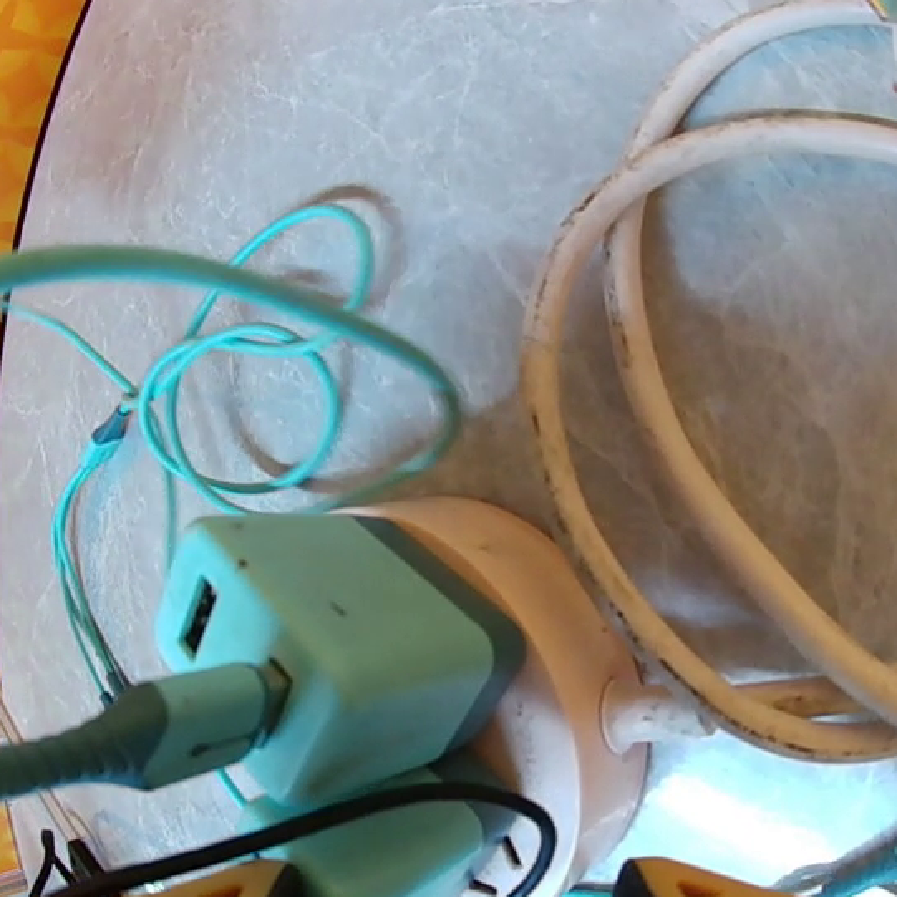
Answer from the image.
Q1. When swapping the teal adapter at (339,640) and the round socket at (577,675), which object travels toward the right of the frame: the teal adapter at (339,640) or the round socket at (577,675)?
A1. the teal adapter

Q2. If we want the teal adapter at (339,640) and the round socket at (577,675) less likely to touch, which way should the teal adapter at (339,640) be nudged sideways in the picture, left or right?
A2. left

